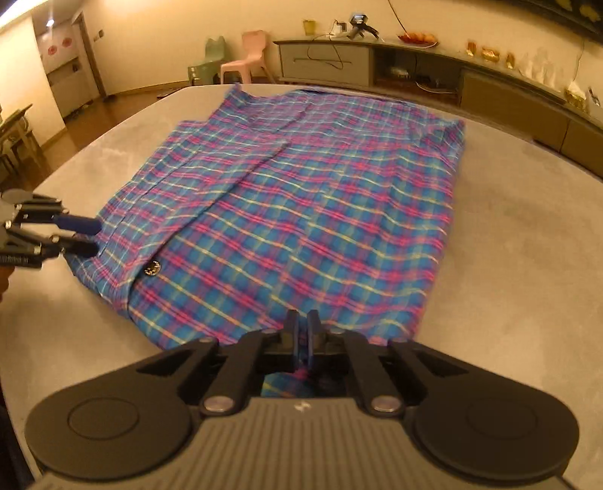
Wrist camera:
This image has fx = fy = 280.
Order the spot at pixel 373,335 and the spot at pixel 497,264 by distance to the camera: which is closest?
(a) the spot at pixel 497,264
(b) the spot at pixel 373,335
(b)
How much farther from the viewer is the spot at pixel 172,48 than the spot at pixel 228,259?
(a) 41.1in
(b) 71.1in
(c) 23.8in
(b)
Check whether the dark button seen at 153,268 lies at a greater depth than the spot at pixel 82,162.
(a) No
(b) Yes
(a)
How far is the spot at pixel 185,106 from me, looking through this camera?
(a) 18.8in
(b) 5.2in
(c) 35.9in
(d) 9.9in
(a)
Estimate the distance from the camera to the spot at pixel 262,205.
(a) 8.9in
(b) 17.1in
(a)
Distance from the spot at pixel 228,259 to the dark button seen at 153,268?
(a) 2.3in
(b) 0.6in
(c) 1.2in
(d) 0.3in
(a)
